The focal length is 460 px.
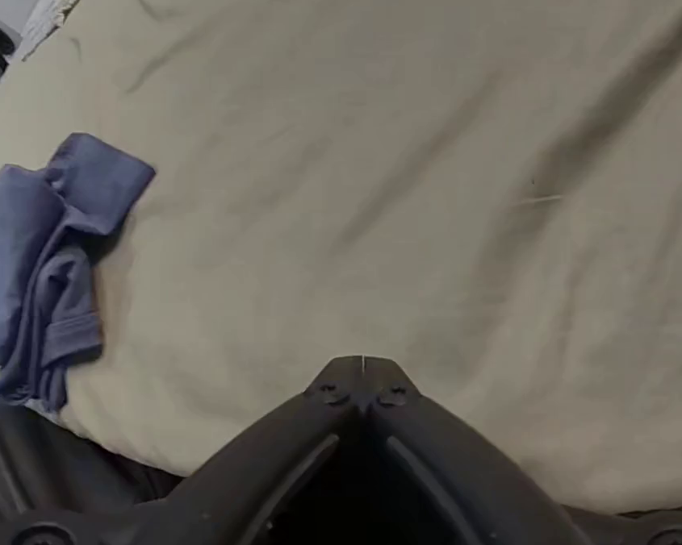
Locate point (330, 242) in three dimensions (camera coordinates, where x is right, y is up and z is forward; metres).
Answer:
(-0.004, 0.012, 0.183)

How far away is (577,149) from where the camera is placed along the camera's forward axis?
0.443 ft

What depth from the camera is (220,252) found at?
216mm

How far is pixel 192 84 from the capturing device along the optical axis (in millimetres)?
275

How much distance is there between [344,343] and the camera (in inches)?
6.69

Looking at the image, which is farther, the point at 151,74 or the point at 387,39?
the point at 151,74

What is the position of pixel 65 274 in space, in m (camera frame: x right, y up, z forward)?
(-0.175, -0.010, 0.264)

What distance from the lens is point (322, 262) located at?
18.3 centimetres

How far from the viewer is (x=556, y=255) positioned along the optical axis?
5.30 inches

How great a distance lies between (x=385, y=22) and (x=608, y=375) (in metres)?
0.179

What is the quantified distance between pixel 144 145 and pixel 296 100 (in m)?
0.134

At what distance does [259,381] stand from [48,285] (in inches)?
6.90

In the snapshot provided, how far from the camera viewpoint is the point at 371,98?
0.617 feet

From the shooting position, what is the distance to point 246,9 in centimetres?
26.8

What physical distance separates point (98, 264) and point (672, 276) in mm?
305

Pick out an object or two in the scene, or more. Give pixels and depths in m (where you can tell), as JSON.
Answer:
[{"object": "crumpled blue short-sleeved shirt", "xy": [45, 253]}, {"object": "green-sheeted table", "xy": [512, 44], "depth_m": 0.156}]

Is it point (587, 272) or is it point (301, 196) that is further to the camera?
point (301, 196)

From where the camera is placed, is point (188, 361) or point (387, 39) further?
point (188, 361)
